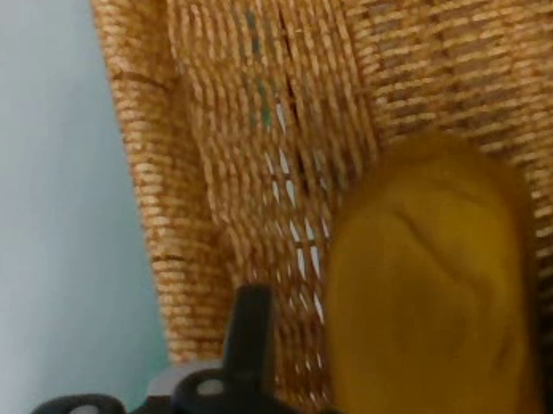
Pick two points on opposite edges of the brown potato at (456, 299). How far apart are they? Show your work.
True span ≈ 4.9 cm
Opposite edges: (323, 308), (533, 294)
Span in the image = √((533 - 323)² + (308 - 294)²) = 210 px
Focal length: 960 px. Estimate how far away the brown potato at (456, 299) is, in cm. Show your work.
Depth = focal length · true span / span in the image = 960 · 4.9 / 210 = 22.4 cm
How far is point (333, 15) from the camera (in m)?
0.283
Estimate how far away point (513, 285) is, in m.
0.219
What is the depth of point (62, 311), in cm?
45.0
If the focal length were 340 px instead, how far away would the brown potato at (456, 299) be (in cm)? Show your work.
Depth = focal length · true span / span in the image = 340 · 4.9 / 210 = 7.9 cm
